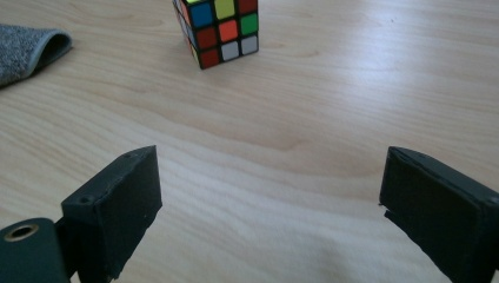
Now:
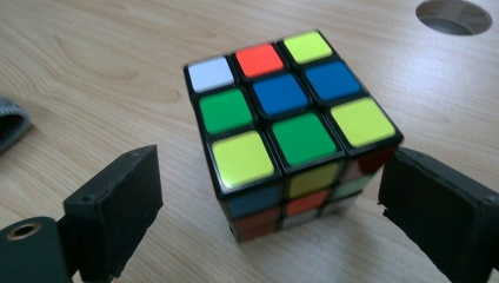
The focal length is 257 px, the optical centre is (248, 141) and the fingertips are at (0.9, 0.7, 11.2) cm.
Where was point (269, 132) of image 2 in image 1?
out of view
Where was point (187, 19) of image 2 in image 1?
out of view
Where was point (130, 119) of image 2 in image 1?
[134, 35]
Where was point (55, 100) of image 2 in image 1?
[81, 33]
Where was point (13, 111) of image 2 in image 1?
[59, 32]
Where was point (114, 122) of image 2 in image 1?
[124, 37]
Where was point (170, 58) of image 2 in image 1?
[152, 6]
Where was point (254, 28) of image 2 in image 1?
out of view
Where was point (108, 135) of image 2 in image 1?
[122, 42]
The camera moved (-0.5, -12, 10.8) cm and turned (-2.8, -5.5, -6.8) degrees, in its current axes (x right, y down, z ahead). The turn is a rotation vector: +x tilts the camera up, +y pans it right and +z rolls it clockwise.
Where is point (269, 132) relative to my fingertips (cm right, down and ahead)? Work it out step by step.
In image 1: out of view, so can't triangulate
Depth by eye ≈ 7.9 cm
Right of the camera = (x − centre x) × depth / focal length = (269 − 248) × 7.9 / 257 = 0.6 cm
Down from the camera = (y − centre y) × depth / focal length = (132 − 141) × 7.9 / 257 = -0.3 cm
From the fingertips = (right, down, depth) − fingertips = (0.6, -0.3, 7.9) − (0.9, 0.7, 11.2) = (-0.3, -1.0, -3.3) cm
If I closed now, would that point be between the fingertips? no
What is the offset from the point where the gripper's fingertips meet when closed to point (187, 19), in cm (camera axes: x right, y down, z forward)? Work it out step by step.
In image 1: out of view, so can't triangulate
Depth by eye ≈ 21.3 cm
Right of the camera = (x − centre x) × depth / focal length = (187 − 248) × 21.3 / 257 = -5.1 cm
Down from the camera = (y − centre y) × depth / focal length = (19 − 141) × 21.3 / 257 = -10.1 cm
From the fingertips = (right, down, depth) − fingertips = (-5.1, -10.1, 21.3) − (0.9, 0.7, 11.2) = (-6.0, -10.8, 10.1) cm
If I closed now, would that point be between the fingertips? no
